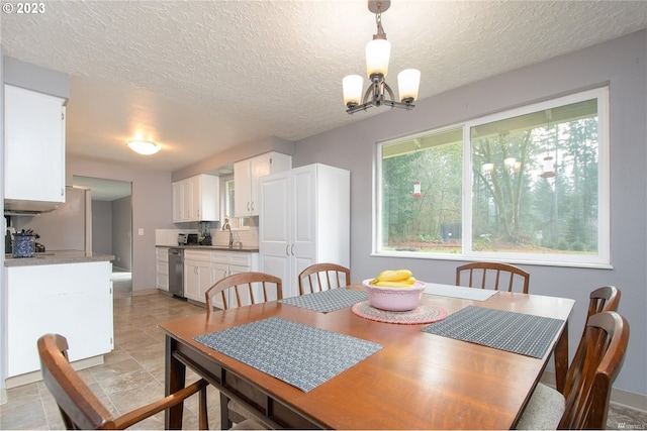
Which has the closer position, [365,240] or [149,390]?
[149,390]

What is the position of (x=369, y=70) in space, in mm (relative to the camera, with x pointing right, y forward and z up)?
(223, 1457, 706)

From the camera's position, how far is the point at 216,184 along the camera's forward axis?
17.7 feet

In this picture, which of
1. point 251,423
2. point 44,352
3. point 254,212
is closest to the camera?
point 44,352

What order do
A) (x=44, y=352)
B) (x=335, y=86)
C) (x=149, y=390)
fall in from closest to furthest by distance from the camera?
1. (x=44, y=352)
2. (x=149, y=390)
3. (x=335, y=86)

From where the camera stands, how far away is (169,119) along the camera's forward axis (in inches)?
129

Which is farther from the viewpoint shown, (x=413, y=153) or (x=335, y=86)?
(x=413, y=153)

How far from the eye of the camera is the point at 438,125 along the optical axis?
2.81 meters

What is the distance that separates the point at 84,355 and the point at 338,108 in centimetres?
312

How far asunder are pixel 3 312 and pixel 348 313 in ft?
7.97

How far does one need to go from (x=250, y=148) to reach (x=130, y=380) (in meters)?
2.96

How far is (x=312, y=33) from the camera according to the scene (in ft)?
6.17

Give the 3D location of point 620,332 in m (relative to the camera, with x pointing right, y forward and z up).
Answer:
(0.61, 0.62, -0.24)

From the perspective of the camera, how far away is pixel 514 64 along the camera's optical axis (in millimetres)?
2264

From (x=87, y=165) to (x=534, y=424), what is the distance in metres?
6.26

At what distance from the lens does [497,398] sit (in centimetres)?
66

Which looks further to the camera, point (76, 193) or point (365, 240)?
point (76, 193)

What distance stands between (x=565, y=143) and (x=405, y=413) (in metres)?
2.52

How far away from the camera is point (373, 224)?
3.27 m

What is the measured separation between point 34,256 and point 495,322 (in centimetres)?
332

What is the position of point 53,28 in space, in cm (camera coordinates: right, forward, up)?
(-163, 181, 112)

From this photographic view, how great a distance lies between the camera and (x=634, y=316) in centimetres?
189

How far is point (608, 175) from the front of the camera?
6.66 ft
